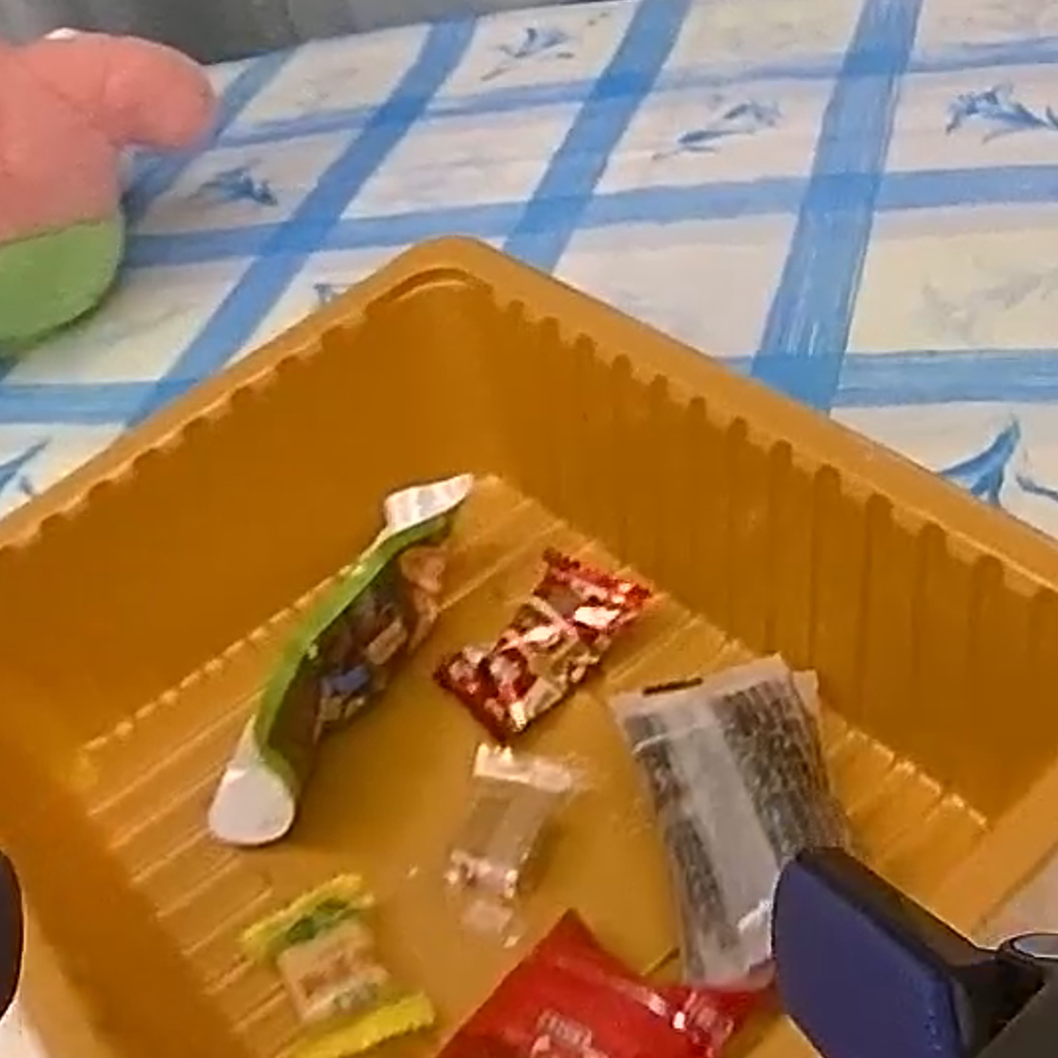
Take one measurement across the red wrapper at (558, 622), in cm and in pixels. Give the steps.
Physical size ≈ 5.2 cm
Edge pixels: (472, 713), (610, 569)
Size in pixels = √((610 - 472)² + (713 - 569)²) = 199 px
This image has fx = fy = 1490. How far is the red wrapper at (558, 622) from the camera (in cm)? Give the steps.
Depth = focal length × physical size / size in pixels = 1490 × 5.2 / 199 = 38.9 cm
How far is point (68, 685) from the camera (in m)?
0.413
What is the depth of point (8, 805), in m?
0.349
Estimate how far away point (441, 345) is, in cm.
43.4
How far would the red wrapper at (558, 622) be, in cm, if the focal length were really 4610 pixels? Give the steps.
Depth = focal length × physical size / size in pixels = 4610 × 5.2 / 199 = 120.5 cm
